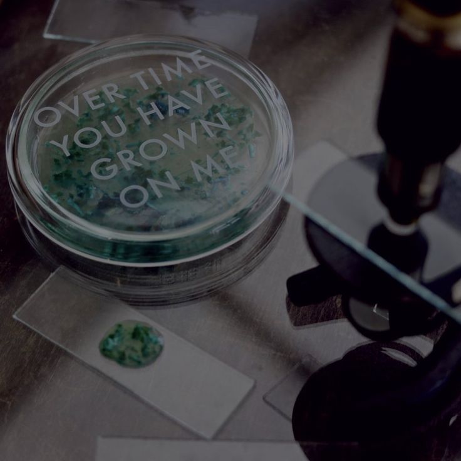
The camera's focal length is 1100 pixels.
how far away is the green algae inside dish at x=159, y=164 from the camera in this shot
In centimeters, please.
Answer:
35.9
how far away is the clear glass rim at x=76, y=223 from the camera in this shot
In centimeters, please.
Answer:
34.5
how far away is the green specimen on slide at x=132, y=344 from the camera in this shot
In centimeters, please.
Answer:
33.7
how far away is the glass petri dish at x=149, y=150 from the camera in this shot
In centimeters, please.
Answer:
36.2
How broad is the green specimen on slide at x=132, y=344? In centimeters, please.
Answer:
1.9
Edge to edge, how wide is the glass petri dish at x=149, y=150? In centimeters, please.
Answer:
9.3
